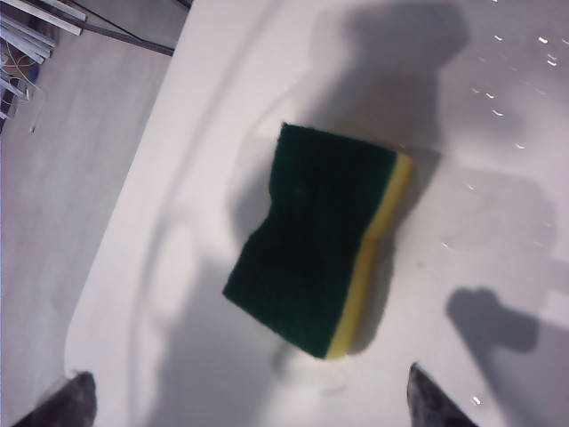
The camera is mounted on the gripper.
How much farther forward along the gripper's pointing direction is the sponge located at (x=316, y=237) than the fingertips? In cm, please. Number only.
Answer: 10
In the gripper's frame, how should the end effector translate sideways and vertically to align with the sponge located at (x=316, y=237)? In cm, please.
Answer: 2 to the right / 3 down
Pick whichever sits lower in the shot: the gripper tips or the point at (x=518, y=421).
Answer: the point at (x=518, y=421)
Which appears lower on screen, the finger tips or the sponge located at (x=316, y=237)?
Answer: the finger tips
